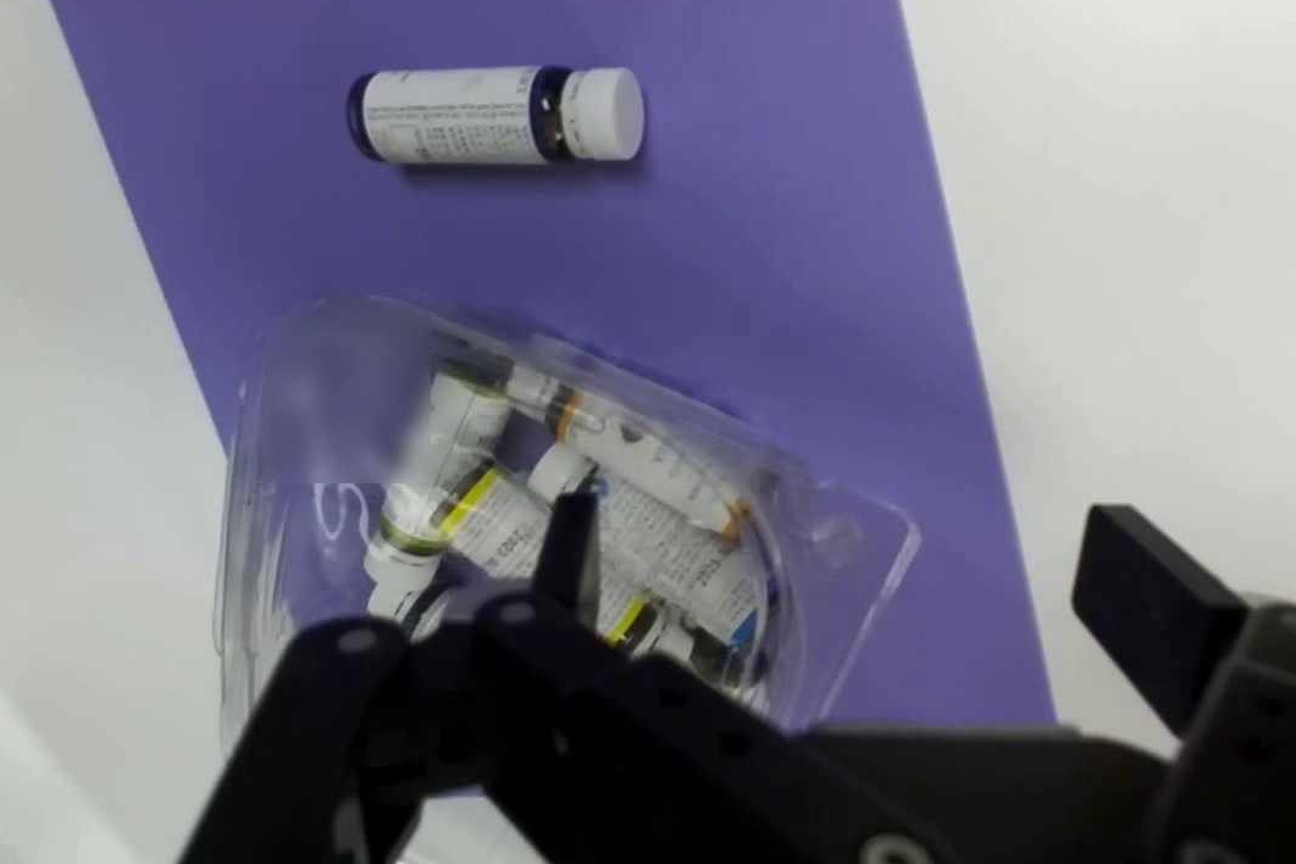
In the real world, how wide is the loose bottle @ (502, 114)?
2.4 centimetres
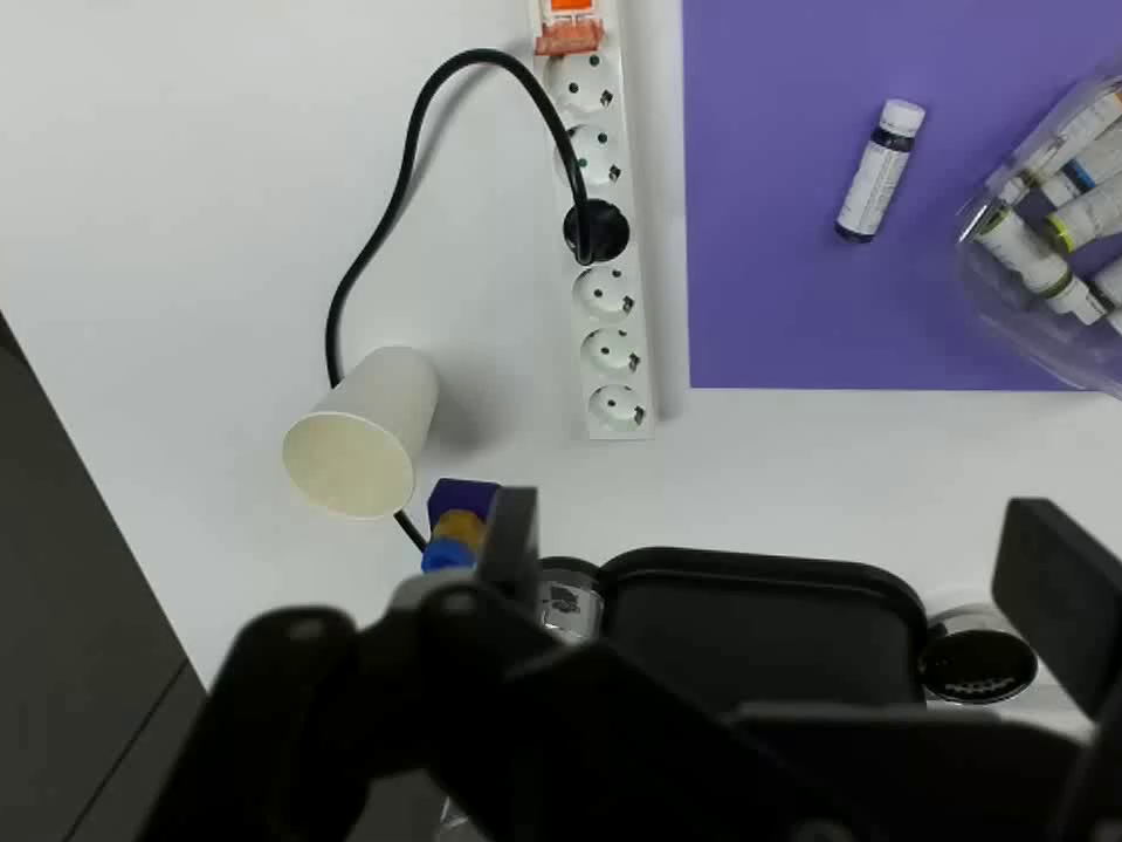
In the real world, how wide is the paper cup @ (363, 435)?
7.4 centimetres
